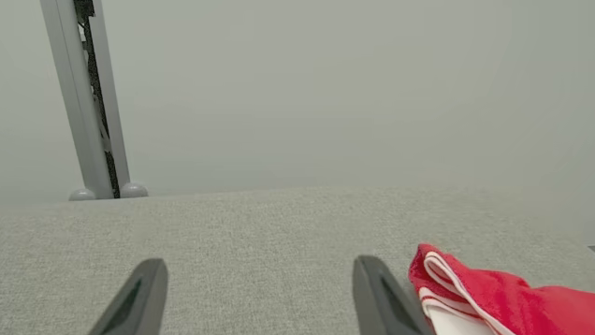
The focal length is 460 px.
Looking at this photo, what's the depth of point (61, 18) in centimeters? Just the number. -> 54.7
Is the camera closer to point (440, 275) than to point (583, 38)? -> yes
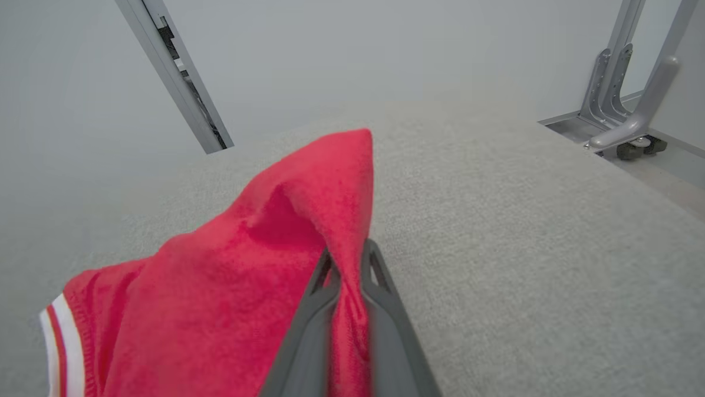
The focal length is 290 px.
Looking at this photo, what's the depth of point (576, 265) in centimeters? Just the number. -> 16.5
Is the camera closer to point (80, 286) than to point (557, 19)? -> yes
